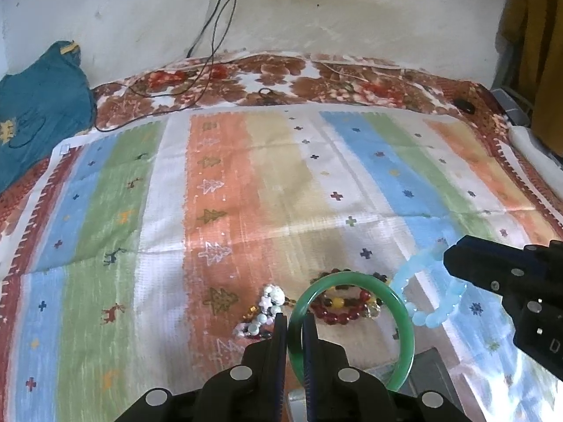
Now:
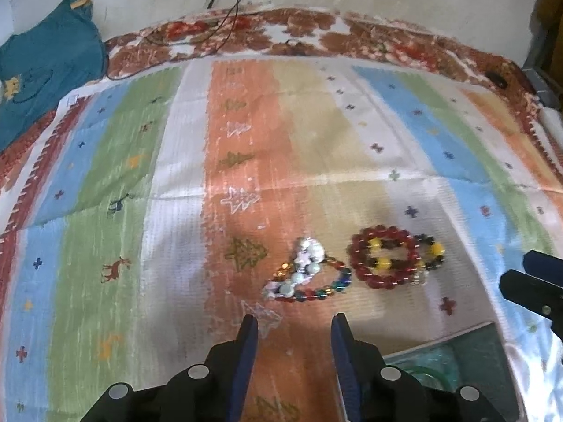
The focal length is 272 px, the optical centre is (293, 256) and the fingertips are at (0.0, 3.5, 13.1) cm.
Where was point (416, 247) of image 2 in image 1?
[369, 285]
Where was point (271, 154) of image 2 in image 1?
[241, 210]
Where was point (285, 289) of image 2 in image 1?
[252, 328]
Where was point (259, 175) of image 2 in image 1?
[231, 230]
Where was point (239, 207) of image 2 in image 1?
[214, 259]
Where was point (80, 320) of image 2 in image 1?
[84, 357]
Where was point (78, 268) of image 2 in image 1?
[79, 313]
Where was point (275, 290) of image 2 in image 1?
[243, 330]
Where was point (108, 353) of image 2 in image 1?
[109, 384]
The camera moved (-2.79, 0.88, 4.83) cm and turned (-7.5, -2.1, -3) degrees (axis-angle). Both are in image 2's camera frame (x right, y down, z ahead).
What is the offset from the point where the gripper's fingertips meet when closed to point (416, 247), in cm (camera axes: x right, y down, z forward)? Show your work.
Same point in image 1: (369, 285)
Lens distortion: too large to triangulate
Depth by eye ≈ 25.8 cm
Right of the camera ≈ 12.6 cm
Down from the camera ≈ -1.0 cm
From the fingertips = (right, down, depth) − fingertips = (12.6, -1.0, 25.8) − (0.0, 3.5, 13.1) = (12.6, -4.5, 12.7) cm
Between the fingers? no
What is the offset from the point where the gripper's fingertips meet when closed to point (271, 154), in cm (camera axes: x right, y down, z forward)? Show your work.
Same point in image 1: (241, 210)
Lens distortion: small
Without the rotation = (241, 210) rotated by (7.5, 2.1, 3) degrees = (253, 170)
Shift in x = 253 − 271 = -18 px
Pixels from centre = 253 − 293 = -40 px
Depth = (focal length × move right − pixels from centre × move ahead) ÷ shift = (272 × (-2.79) − (-40) × 4.83) ÷ (-18) = (-758.88 − (-193.2)) ÷ (-18) = -565.68 ÷ (-18) = 31.4 cm
Right of the camera ≈ -2.8 cm
Down from the camera ≈ -12.4 cm
From the fingertips = (right, down, depth) − fingertips = (-2.8, -12.4, 31.4) − (0.0, 3.5, 13.1) = (-2.8, -15.9, 18.3) cm
Between the fingers? no
